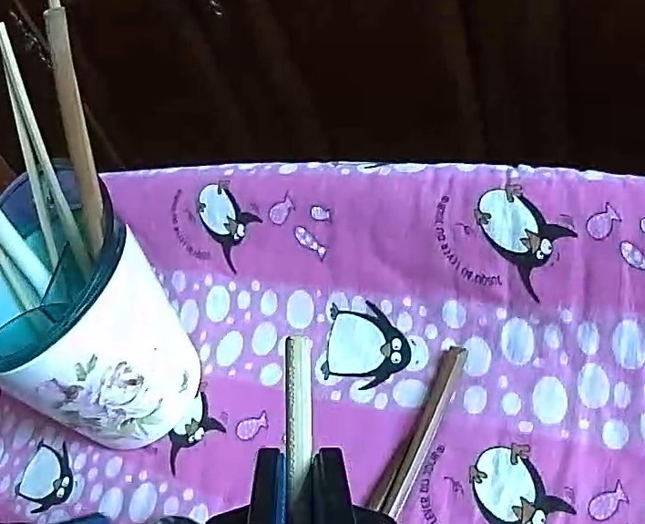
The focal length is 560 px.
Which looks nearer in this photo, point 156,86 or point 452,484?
point 452,484

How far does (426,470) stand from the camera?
0.26 m

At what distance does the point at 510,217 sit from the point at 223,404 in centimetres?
19.5

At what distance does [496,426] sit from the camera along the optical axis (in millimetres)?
260

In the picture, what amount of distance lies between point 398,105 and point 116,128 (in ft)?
1.86

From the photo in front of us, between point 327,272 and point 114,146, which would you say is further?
point 114,146

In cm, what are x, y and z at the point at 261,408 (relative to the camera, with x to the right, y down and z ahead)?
(-3.4, 8.3, 30.8)

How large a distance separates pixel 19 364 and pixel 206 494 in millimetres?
122

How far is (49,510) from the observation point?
300mm

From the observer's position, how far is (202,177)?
394mm

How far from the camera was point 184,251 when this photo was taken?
0.39m

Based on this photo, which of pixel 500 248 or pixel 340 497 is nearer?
pixel 340 497

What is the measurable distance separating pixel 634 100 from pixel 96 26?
0.85 metres

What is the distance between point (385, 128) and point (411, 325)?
611 millimetres

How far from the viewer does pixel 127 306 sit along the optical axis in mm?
267

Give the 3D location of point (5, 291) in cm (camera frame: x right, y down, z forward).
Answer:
(-19.3, 1.4, 30.6)

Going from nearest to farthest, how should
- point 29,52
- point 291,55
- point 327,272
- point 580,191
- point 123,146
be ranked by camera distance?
point 580,191 < point 327,272 < point 291,55 < point 29,52 < point 123,146

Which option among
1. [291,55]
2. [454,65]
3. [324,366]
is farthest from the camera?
[291,55]

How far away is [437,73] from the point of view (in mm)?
760

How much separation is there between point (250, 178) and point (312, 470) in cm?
28.2

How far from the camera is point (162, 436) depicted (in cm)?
31.9

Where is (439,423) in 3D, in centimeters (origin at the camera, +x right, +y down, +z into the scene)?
(6.0, 8.0, 27.0)

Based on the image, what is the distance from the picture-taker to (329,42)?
77.8 cm
